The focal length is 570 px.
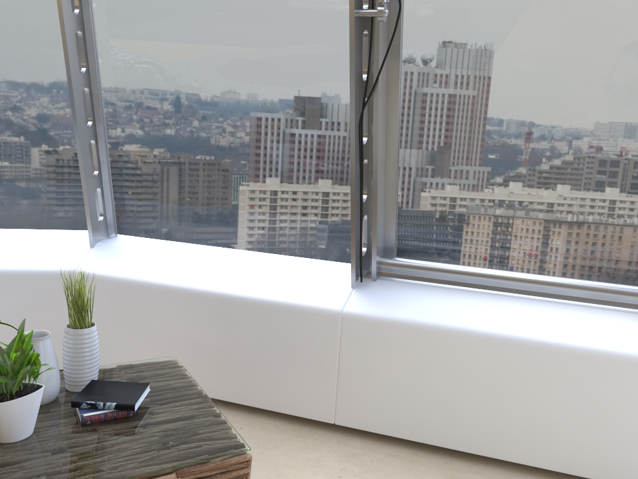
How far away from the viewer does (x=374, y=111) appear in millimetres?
2579

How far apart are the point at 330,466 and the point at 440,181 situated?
144 centimetres

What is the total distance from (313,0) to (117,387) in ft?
6.23

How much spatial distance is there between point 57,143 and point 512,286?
2.67 meters

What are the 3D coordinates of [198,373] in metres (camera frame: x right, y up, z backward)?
(-0.63, -0.70, -3.02)

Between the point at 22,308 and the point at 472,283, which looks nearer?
the point at 472,283

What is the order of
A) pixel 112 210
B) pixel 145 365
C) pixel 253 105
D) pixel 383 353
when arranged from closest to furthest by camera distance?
pixel 145 365, pixel 383 353, pixel 253 105, pixel 112 210

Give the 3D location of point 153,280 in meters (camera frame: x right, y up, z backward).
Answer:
(-0.88, -0.22, -3.05)

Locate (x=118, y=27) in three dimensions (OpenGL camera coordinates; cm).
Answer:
(-107, 113, -307)

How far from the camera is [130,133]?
3328 millimetres

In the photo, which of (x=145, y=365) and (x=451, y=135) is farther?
(x=451, y=135)

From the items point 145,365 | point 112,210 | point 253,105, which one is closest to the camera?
point 145,365

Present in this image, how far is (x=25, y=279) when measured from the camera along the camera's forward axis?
3131 mm

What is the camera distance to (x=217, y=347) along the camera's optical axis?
2.96 meters

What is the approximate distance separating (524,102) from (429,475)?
5.62 feet

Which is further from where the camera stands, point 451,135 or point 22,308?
point 22,308

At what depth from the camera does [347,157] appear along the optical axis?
2.96 m

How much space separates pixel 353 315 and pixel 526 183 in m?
1.03

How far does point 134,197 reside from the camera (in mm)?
3516

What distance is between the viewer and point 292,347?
9.28ft

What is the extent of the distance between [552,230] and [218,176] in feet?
5.89

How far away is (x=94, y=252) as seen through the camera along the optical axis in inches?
133

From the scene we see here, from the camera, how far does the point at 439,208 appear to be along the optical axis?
2914 millimetres
